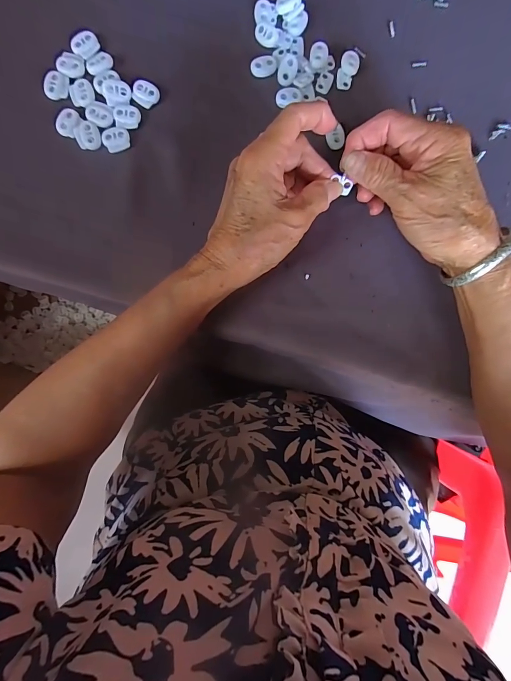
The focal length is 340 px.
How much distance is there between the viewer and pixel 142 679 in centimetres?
13.7

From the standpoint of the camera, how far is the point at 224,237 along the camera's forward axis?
9.16 inches

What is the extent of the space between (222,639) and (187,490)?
0.440 feet

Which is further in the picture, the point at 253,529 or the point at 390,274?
the point at 390,274

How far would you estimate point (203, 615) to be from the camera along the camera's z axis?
0.535 feet

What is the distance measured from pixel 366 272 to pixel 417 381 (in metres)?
0.107

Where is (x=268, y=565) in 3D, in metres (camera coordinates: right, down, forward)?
(0.007, 0.126, 0.190)

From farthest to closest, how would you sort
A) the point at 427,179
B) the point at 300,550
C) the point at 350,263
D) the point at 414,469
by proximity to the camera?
the point at 414,469 > the point at 350,263 > the point at 427,179 > the point at 300,550

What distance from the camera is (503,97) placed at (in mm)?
304

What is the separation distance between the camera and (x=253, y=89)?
0.291m

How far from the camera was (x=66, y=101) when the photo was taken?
0.286m

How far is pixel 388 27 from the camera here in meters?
0.302

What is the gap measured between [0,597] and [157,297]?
7.15 inches

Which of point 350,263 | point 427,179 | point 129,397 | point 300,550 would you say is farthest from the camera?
point 350,263

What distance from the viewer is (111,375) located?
0.796ft

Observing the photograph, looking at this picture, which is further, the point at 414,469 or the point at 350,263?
the point at 414,469

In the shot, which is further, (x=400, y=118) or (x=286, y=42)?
(x=286, y=42)

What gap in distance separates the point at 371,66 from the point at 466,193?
17.0cm

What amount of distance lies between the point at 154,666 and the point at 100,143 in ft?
1.130

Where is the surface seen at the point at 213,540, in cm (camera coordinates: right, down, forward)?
(-2.5, 12.0, 20.3)

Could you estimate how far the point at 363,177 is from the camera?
0.249 m

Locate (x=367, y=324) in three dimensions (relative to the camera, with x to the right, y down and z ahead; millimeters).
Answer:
(98, -14, 297)

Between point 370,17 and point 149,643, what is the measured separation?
0.470m
